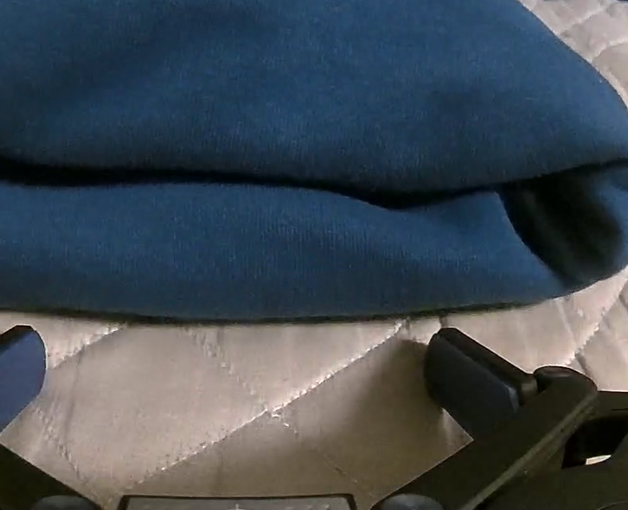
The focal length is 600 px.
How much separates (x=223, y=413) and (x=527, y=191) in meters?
0.091

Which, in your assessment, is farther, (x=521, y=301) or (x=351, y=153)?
(x=521, y=301)

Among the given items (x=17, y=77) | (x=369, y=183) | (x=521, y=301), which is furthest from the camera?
(x=521, y=301)

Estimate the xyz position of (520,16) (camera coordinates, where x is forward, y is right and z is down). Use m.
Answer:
(0.134, 0.054, -0.058)

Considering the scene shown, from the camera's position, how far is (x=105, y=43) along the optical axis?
109 mm

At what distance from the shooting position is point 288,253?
0.135 meters

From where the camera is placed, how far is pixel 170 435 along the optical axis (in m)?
0.125

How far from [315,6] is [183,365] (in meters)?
0.089

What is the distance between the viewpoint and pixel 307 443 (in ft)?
0.418

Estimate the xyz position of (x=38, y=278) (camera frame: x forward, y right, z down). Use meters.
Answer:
(0.131, -0.065, 0.006)

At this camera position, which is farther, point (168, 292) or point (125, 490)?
point (168, 292)

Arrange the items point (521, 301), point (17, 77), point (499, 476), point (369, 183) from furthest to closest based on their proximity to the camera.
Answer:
1. point (521, 301)
2. point (369, 183)
3. point (17, 77)
4. point (499, 476)

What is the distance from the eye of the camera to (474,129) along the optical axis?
126 mm

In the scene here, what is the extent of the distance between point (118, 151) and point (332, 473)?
83 mm

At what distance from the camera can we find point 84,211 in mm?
127

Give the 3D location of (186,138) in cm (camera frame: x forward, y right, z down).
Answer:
(12.0, -2.6, -2.4)

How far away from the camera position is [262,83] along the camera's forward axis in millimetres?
118

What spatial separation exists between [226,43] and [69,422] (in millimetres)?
90

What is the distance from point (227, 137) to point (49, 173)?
45mm

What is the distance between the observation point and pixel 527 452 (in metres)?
0.077

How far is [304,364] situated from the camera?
5.70 inches
